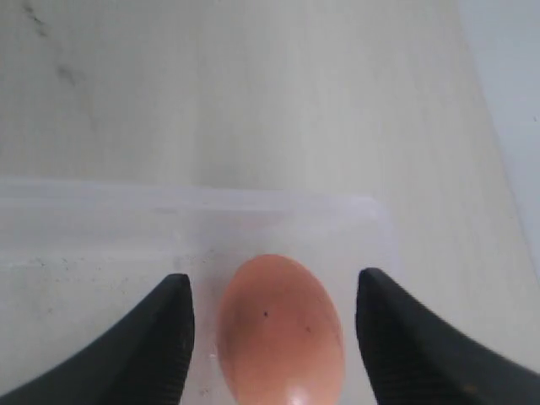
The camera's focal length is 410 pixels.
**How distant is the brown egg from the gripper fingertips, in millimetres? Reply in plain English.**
Estimated at 14 mm.

